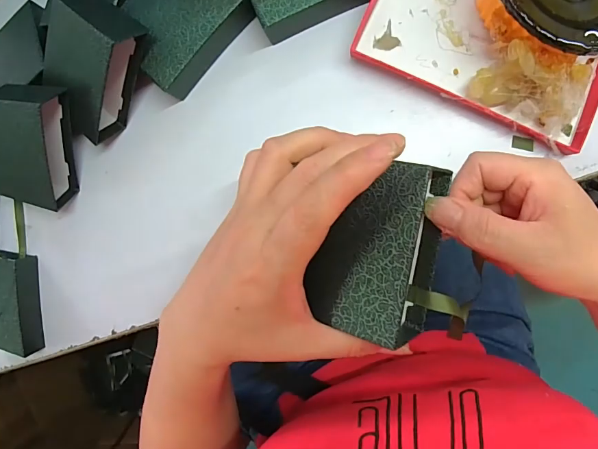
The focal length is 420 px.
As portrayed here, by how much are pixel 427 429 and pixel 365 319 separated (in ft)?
0.293

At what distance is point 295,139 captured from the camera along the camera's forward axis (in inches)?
8.58

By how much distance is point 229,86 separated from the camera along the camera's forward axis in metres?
0.316

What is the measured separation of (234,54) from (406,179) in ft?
0.643

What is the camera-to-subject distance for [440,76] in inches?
11.42

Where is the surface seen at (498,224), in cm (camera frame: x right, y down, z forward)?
(10.0, 0.0, 19.5)

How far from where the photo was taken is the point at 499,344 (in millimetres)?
402

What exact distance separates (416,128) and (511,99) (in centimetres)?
7.6

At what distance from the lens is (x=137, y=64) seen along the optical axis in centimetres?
28.9

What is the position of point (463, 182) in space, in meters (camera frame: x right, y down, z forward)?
(0.089, -0.023, 0.215)

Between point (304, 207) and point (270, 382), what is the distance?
0.319m

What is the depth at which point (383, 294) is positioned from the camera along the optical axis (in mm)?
201

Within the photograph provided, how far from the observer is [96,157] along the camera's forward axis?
1.107 feet

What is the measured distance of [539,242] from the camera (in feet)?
0.612

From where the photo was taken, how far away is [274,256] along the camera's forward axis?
193mm

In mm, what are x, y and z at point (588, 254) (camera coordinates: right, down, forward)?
(148, 16, 179)
